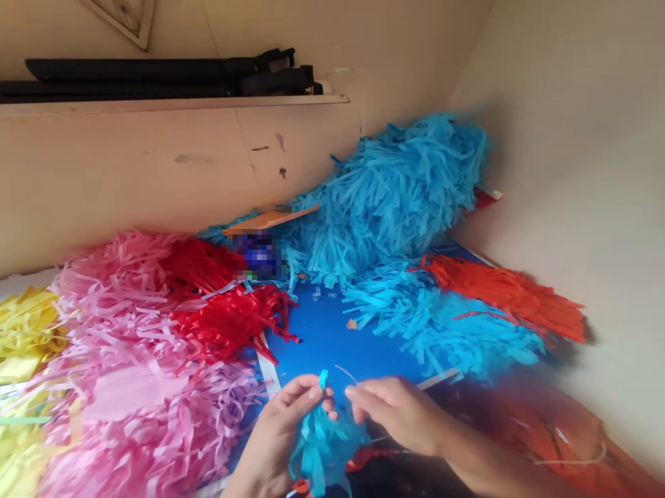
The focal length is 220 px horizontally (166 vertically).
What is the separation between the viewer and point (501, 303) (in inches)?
18.34

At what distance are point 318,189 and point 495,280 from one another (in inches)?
19.72

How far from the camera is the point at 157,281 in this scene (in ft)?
1.518

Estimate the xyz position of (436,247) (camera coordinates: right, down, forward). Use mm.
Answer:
(289, -5, 620)

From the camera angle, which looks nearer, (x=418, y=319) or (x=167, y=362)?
(x=167, y=362)

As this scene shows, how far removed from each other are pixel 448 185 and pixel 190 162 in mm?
522

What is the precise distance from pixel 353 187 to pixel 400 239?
186mm

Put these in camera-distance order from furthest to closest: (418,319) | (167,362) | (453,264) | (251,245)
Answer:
(453,264), (251,245), (418,319), (167,362)

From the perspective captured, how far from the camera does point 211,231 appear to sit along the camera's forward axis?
23.24 inches

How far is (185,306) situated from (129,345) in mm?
117

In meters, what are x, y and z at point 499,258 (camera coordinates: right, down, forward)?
(0.431, 0.032, 0.580)

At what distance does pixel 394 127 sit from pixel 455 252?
1.456 ft

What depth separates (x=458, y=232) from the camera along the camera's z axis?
2.044ft

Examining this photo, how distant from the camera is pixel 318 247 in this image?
0.505m

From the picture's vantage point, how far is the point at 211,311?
0.405 metres

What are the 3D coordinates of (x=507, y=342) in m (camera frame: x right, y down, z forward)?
(0.325, 0.233, 0.420)

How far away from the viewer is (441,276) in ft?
1.638

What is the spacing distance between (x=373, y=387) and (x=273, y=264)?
36.6 centimetres

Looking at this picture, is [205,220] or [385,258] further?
[205,220]

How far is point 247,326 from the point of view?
418mm

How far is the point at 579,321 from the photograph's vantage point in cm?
45.6

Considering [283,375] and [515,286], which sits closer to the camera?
[283,375]

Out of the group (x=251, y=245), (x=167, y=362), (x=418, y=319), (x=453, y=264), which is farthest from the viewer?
(x=453, y=264)
